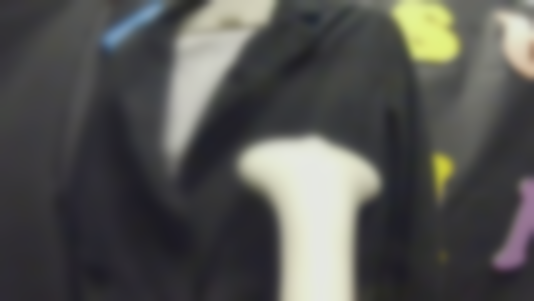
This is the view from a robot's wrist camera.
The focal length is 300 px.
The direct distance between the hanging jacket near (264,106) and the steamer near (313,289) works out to 216 millimeters.
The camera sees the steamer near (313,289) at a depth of 111 millimeters.
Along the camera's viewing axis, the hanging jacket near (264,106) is 292 millimeters out.
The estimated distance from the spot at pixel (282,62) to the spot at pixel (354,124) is 106 millimeters.
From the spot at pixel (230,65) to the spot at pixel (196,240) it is 199 millimeters.
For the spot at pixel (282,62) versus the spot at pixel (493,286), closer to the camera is the spot at pixel (282,62).
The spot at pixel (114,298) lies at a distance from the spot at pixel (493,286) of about 882 millimeters.
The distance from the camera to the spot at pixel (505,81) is 607 millimeters.
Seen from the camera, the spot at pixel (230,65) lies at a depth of 299 millimeters.
